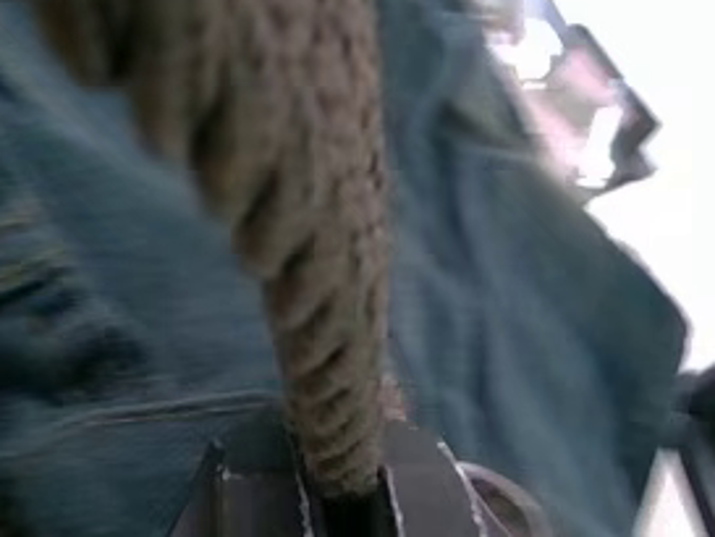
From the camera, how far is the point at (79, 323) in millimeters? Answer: 133 millimeters
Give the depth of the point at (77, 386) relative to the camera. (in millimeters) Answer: 128 millimeters
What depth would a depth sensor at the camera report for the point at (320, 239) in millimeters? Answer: 59 millimeters
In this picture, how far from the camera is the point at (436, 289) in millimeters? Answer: 323 millimeters
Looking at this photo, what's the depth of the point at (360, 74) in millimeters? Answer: 60 millimeters
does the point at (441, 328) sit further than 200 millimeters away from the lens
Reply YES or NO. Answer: YES
